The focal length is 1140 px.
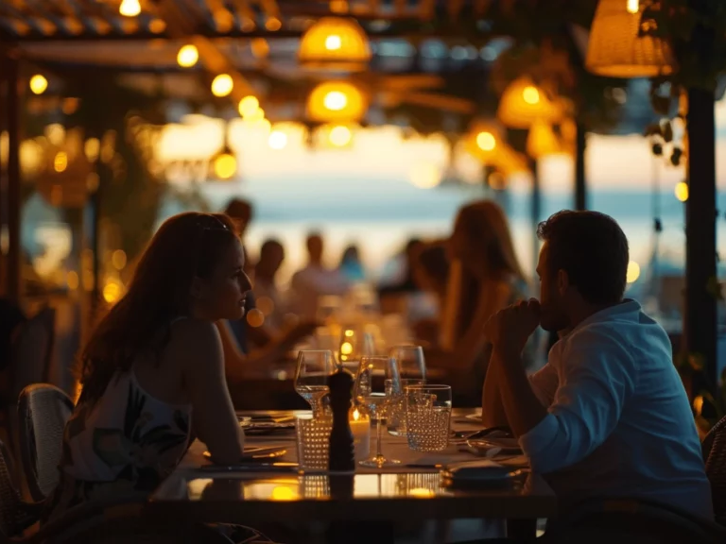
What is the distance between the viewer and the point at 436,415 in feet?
8.64

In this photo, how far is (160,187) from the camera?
1309 centimetres

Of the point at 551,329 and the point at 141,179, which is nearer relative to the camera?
the point at 551,329

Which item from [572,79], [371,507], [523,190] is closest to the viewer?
[371,507]

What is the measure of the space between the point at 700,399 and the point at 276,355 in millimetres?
1855

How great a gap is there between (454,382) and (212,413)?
118 inches

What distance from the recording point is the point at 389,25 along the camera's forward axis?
23.5ft

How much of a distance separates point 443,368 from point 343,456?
3074mm

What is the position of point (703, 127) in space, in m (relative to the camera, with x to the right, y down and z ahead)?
(1.40, -0.59, 4.61)

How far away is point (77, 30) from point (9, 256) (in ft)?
5.27

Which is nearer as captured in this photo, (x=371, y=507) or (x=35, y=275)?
(x=371, y=507)

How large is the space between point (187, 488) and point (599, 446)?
91cm

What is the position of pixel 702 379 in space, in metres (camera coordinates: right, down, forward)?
(1.40, 0.44, 4.62)

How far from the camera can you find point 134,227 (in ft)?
43.1

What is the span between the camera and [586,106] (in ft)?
22.4

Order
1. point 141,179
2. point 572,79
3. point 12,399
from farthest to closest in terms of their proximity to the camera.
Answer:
point 141,179, point 572,79, point 12,399

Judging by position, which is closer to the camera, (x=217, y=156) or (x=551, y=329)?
(x=551, y=329)

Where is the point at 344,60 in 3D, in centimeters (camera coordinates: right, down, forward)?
(-9, -98, 528)

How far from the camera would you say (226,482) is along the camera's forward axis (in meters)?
2.27

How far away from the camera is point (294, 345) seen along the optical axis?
542cm

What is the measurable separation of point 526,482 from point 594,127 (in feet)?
16.2

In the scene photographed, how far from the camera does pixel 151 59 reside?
31.8 feet

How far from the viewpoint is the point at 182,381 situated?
2527 millimetres
